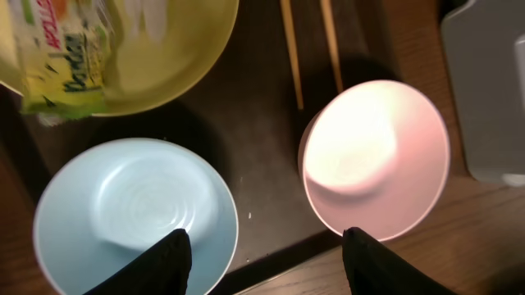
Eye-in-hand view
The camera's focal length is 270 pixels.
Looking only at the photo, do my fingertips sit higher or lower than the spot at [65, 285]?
The fingertips are higher in the photo.

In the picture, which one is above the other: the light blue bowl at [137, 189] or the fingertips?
The light blue bowl at [137, 189] appears above the fingertips in the picture.

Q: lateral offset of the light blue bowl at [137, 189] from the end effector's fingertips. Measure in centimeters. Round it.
Estimate: 10 centimeters left.

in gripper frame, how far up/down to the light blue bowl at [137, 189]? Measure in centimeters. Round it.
It's 5 centimeters down.

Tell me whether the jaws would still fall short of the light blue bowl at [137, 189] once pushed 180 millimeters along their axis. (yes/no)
No.

